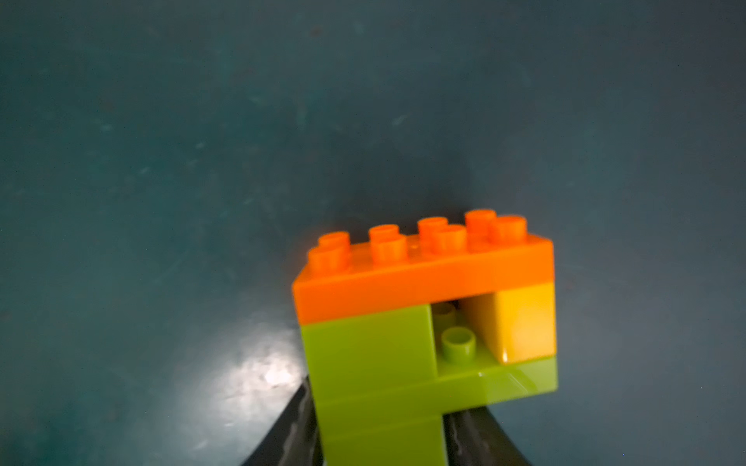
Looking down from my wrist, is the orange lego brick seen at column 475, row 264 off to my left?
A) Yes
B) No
B
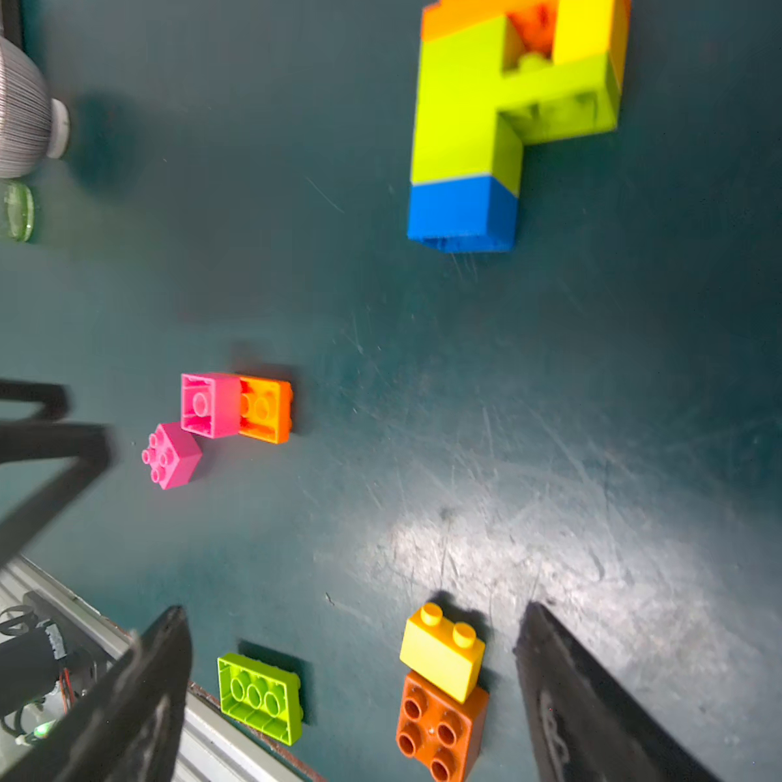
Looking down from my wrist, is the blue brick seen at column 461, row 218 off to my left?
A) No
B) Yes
A
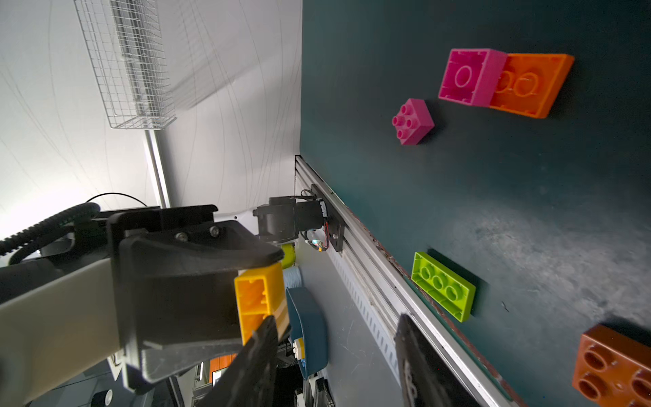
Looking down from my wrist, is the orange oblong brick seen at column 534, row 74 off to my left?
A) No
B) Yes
A
